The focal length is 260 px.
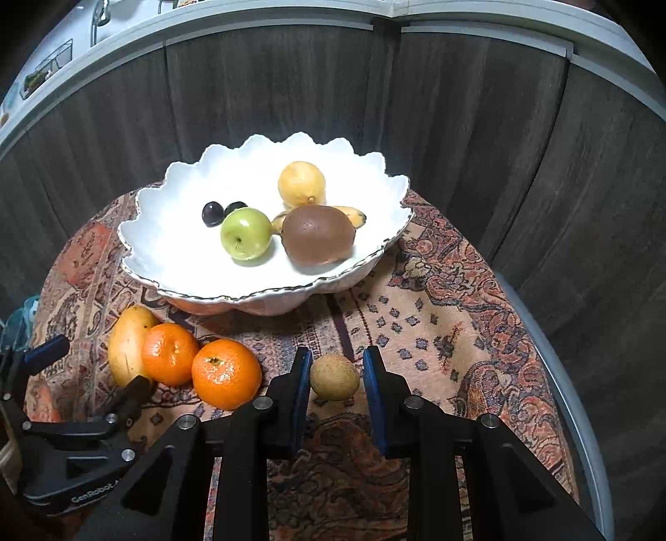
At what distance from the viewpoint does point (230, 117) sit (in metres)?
0.390

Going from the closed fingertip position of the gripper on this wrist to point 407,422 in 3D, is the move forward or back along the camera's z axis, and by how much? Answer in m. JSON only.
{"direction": "back", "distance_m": 0.060}

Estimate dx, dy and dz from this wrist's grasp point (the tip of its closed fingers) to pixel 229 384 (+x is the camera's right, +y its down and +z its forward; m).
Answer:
(-0.065, 0.022, 0.007)

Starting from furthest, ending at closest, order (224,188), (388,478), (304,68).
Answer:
1. (304,68)
2. (224,188)
3. (388,478)

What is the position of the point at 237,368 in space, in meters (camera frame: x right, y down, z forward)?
(-0.060, 0.049, 0.141)

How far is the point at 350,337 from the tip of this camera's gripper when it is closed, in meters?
0.065

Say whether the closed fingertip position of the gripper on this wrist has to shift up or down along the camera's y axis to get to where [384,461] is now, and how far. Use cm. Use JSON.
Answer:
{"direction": "down", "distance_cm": 7.5}

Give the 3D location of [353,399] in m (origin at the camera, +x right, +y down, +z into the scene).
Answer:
(0.011, 0.077, 0.162)

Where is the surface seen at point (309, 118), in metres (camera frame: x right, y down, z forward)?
(-0.056, -0.346, 0.447)

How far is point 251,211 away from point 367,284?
0.121 meters

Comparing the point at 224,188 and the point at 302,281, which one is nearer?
the point at 302,281

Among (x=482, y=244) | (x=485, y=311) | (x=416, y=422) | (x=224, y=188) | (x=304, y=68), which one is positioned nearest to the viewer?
(x=416, y=422)

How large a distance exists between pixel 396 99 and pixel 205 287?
0.497 metres

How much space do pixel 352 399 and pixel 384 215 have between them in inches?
6.55

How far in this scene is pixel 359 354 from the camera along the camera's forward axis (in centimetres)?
18.5

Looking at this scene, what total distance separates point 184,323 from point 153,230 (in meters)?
0.110

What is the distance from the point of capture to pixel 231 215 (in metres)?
0.209

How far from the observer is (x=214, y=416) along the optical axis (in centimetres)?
14.7

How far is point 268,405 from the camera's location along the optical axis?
0.073m

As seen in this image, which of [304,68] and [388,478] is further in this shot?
[304,68]

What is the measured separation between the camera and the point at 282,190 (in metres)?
0.259

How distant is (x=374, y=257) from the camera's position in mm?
153

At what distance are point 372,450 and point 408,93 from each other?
0.534 metres

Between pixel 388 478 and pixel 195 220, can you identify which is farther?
pixel 195 220

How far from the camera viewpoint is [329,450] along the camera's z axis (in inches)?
5.47

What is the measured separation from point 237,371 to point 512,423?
0.666 ft

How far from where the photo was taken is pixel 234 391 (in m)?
0.136
